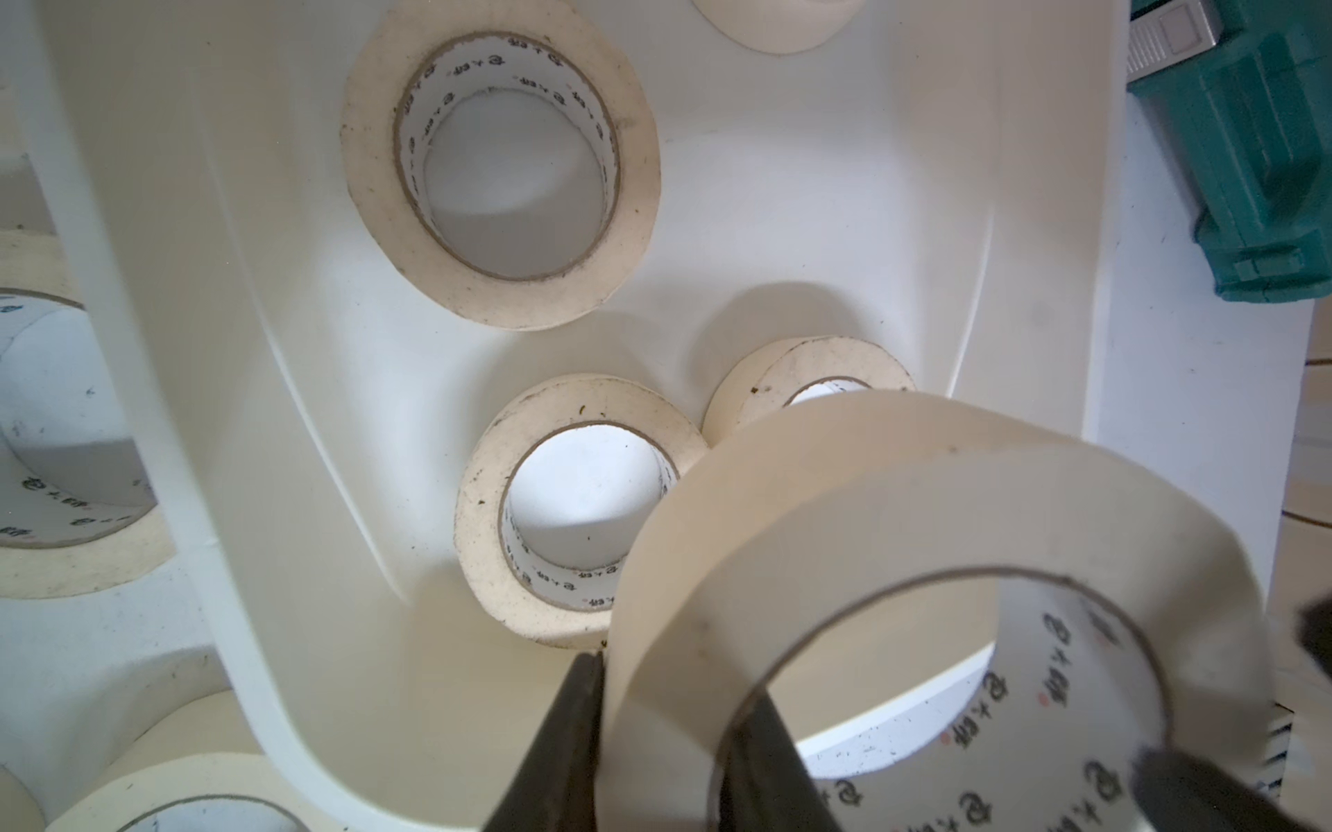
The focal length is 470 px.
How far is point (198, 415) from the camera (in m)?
0.12
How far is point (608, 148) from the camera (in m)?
0.19
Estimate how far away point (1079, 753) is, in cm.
8.7
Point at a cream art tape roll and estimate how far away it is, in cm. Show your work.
Position in the image: (446, 50)
Edge pixels: (345, 165), (659, 165)
Span in the image = 659 - 345 = 314 px
Physical span ≈ 11.2 cm
Depth = focal length × physical span / span in the image = 470 × 11.2 / 314 = 16.8 cm
